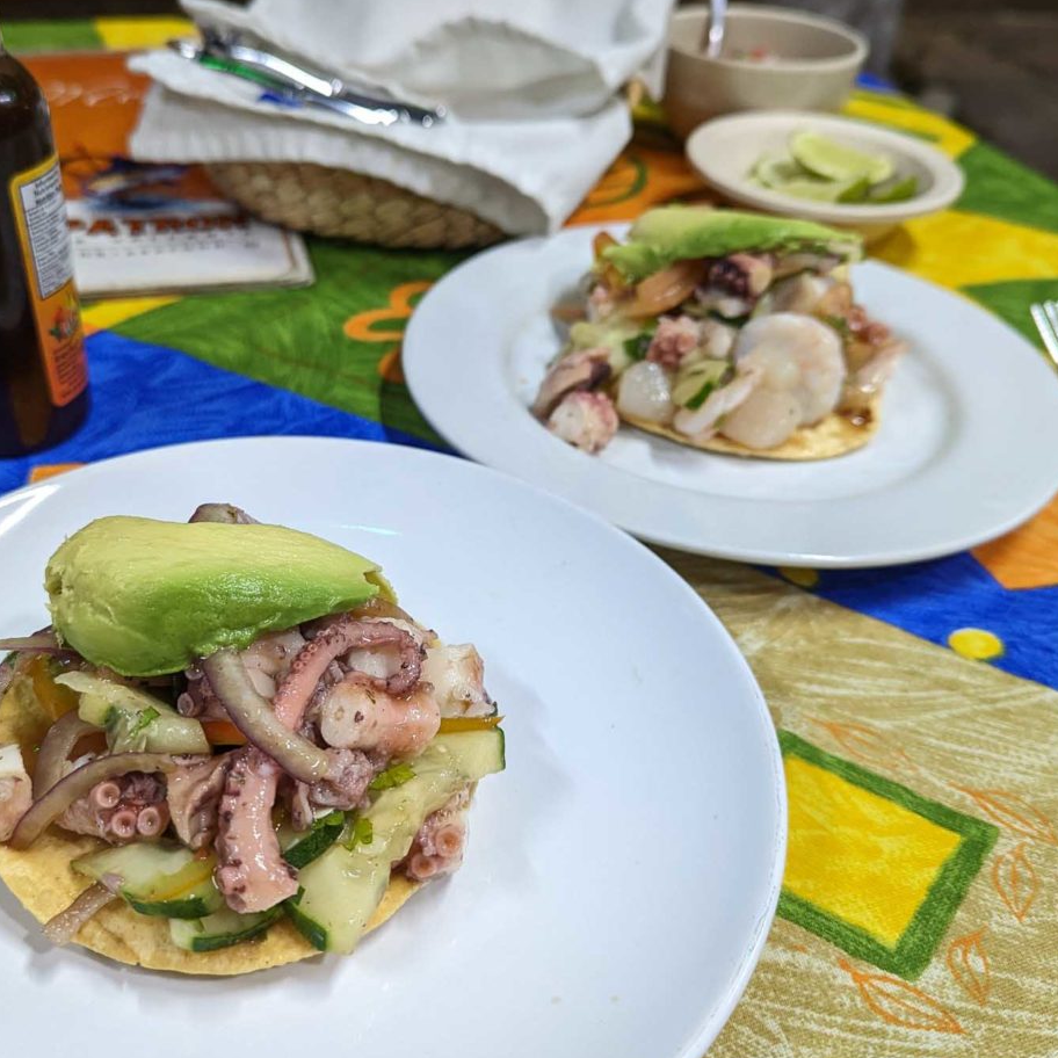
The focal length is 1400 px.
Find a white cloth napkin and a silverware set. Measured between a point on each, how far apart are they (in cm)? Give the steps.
White cloth napkin: pixel (448, 49), depth ≈ 68.9 cm
Silverware set: pixel (304, 81), depth ≈ 66.2 cm
Difference in the image plane ≈ 7.2 cm
Depth difference = 68.9 − 66.2 = 2.7 cm
Distance = √(difference in the image plane² + depth difference²) = √(7.2² + 2.7²) = 7.7 cm
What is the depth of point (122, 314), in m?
0.598
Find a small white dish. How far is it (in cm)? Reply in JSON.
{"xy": [774, 135], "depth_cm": 72.9}
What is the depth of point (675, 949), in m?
0.360
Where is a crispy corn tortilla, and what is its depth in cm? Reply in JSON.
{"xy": [120, 921], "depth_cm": 37.2}
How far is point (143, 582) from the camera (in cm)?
38.5
